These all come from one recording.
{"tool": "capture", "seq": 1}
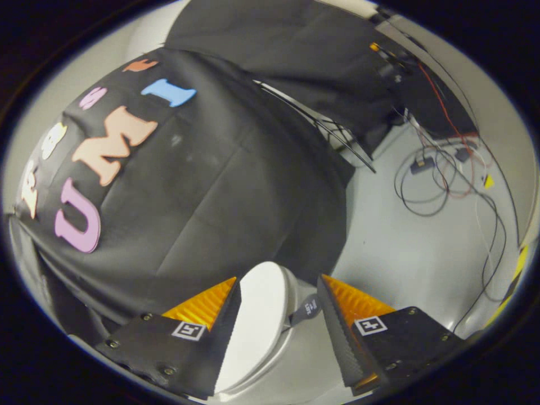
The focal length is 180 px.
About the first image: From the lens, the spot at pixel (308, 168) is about 79.7 cm away.
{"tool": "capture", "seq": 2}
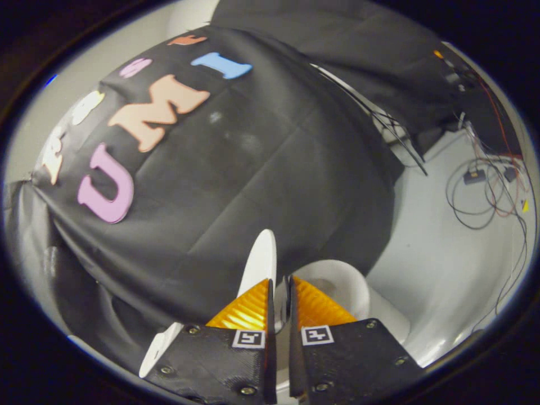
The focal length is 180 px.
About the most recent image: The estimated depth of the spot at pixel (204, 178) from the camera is 59.9 cm.
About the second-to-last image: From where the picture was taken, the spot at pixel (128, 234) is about 55.7 cm away.
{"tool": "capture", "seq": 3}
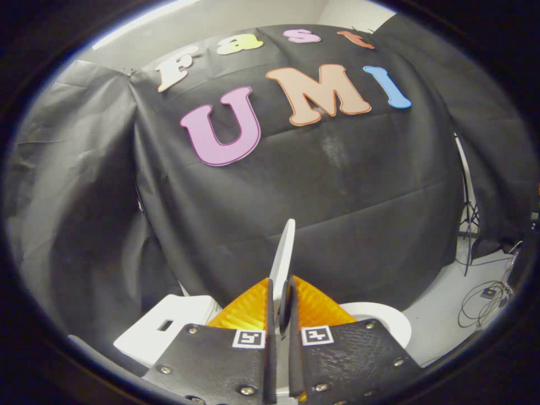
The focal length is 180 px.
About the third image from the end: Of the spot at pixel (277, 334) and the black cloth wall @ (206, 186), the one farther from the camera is the black cloth wall @ (206, 186).
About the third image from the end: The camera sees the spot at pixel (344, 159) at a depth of 96.2 cm.
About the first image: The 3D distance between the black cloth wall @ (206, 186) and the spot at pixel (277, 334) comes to 60.5 cm.
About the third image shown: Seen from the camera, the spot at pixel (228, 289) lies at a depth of 66.9 cm.
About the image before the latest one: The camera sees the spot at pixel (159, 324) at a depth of 48.4 cm.
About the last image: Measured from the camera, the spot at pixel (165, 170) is 66.0 cm away.
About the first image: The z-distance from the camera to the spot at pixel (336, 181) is 87.0 cm.
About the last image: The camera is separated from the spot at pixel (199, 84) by 62.4 cm.
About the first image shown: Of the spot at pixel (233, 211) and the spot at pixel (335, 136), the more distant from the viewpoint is the spot at pixel (335, 136).
